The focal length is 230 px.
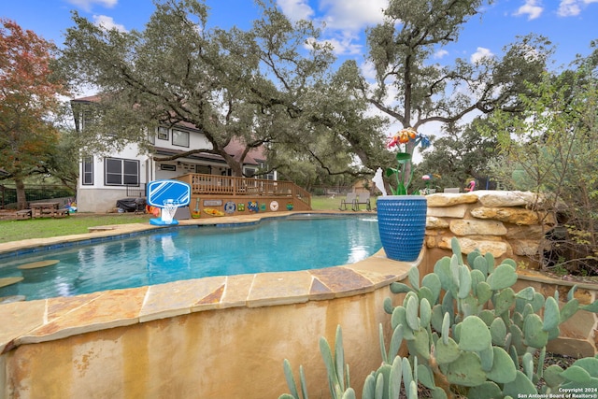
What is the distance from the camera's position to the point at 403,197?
2398 millimetres

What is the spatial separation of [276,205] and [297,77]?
720cm

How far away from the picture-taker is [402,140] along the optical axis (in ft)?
8.98

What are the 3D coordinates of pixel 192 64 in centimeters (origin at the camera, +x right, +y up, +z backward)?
(-470, 596, -1013)

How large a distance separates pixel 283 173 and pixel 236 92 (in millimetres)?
13567

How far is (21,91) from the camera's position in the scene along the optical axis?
11.8 m

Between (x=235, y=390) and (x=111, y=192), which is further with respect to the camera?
(x=111, y=192)

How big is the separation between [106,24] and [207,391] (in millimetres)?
13541

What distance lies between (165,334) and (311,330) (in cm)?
91

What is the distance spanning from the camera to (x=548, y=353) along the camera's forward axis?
7.21 feet

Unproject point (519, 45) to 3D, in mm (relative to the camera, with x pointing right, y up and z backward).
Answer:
(11198, 7846, -11727)

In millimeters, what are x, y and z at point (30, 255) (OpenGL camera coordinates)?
(-5082, -1061, -4359)

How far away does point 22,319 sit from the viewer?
4.37ft

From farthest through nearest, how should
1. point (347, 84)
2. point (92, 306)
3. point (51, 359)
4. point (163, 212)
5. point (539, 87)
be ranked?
point (347, 84), point (163, 212), point (539, 87), point (92, 306), point (51, 359)

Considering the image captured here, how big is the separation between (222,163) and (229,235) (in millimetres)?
13020

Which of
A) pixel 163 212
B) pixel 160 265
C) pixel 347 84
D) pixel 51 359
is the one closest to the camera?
pixel 51 359

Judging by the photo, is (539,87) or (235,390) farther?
(539,87)

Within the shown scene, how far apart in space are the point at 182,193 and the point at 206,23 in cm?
802

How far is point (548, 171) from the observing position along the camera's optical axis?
7.37ft

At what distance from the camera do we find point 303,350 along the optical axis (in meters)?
1.58

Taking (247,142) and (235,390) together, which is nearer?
(235,390)

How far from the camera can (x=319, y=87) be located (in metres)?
11.6

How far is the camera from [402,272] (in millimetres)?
2125
